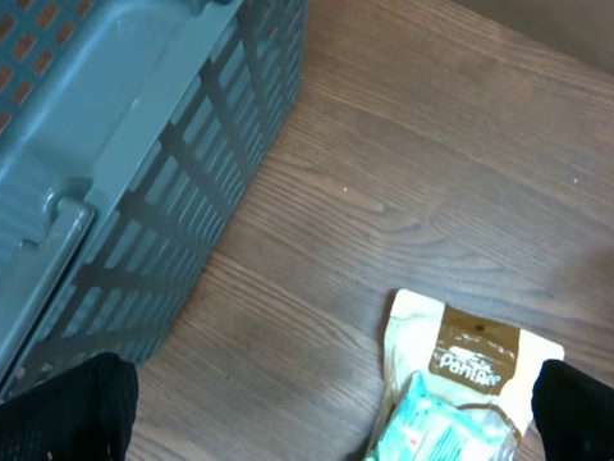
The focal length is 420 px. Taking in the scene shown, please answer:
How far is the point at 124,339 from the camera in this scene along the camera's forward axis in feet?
0.883

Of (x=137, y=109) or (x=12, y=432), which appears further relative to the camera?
(x=137, y=109)

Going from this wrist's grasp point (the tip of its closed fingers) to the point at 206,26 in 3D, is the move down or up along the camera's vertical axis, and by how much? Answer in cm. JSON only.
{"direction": "up", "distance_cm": 11.4}

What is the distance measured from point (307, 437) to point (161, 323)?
168 mm

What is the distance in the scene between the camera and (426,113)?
440 mm

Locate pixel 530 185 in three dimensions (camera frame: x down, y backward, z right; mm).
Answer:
(-47, -417, 232)

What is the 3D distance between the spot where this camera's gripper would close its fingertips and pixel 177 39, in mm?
140

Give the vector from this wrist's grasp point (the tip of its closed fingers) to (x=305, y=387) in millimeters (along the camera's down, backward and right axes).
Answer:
(112, -292, -6)

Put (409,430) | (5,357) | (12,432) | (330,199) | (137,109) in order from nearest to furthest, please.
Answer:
(12,432) < (5,357) < (137,109) < (409,430) < (330,199)

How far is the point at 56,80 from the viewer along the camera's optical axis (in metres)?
0.435

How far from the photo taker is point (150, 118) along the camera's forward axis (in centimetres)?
15.7

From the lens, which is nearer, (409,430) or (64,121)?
(409,430)

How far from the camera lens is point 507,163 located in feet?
1.390

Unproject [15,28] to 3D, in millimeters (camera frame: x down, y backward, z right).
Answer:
(-180, -383, -259)

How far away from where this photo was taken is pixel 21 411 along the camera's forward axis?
69 mm

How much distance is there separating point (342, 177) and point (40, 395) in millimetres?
374

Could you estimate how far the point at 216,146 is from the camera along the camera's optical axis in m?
0.250

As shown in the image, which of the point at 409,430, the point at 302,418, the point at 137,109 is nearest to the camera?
the point at 137,109

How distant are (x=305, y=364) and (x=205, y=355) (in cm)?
9.5

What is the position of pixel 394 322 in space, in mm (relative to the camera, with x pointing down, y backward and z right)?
(82, -367, 78)

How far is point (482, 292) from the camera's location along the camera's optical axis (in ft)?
1.302

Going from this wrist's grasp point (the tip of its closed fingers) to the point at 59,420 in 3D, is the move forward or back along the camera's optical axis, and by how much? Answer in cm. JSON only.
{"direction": "back", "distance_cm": 1.9}

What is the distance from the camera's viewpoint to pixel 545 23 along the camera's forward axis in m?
0.434

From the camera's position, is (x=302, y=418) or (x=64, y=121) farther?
(x=64, y=121)

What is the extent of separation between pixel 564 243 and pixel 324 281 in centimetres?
24.5

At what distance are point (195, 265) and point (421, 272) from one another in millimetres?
212

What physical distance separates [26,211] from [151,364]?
19.0 cm
